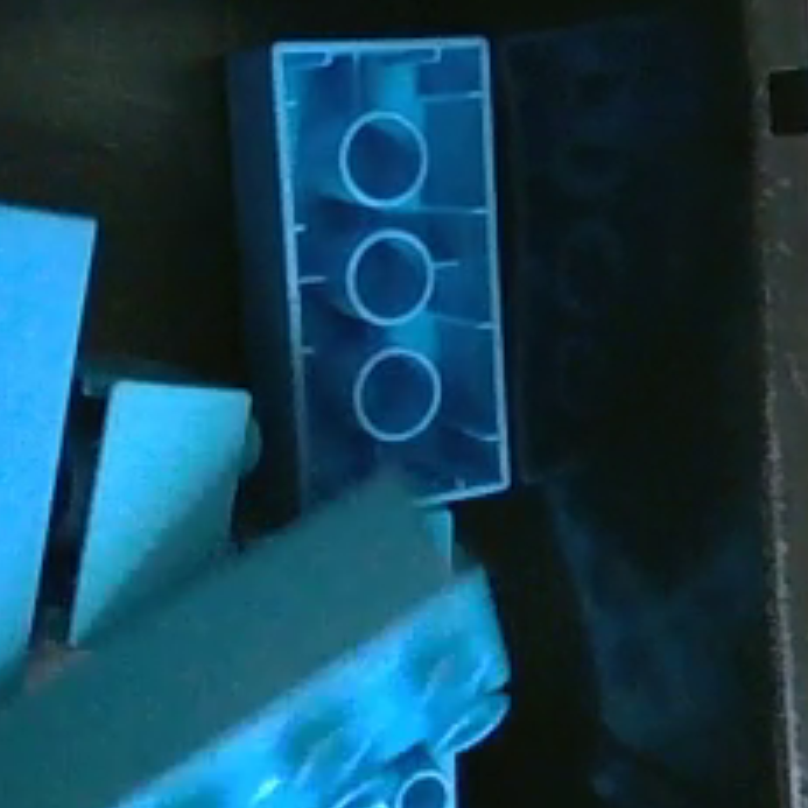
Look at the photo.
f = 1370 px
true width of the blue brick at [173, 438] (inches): 0.7
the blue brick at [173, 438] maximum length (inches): 1.0
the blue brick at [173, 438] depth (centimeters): 16.1
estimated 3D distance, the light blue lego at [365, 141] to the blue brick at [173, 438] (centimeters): 4.9
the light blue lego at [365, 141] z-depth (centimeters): 18.5
